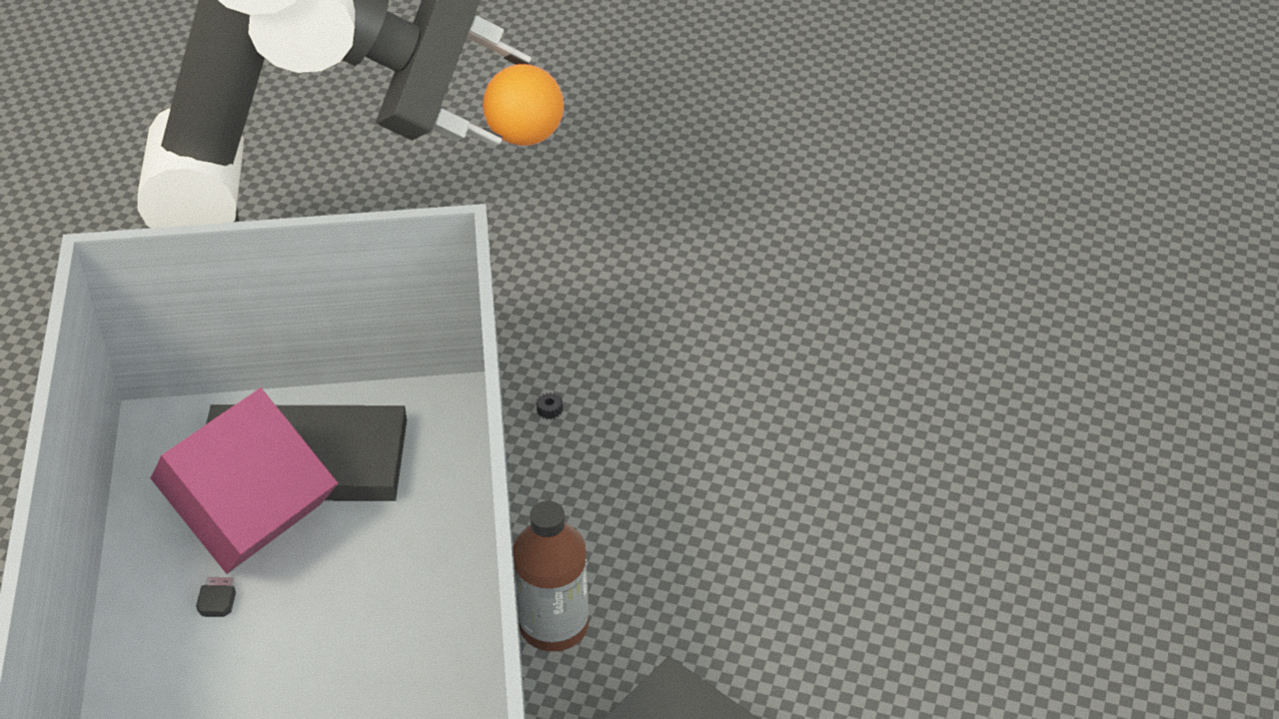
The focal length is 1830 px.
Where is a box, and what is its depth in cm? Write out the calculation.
Location: (243, 479)
Endpoints: (186, 523), (298, 434)
Span in the image = sqrt((298 - 186)^2 + (523 - 434)^2) = 143 px
Actual span ≈ 13.2 cm
Distance = focal length * actual span / span in the image = 1830 * 13.2 / 143 = 168.9 cm
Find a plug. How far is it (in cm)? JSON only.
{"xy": [216, 597], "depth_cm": 168.1}
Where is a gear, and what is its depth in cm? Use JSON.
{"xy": [550, 405], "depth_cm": 185.5}
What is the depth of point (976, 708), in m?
1.61
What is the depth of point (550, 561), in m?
1.58
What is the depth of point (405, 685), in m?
1.63
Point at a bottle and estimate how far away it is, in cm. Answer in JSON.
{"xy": [551, 580], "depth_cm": 158.3}
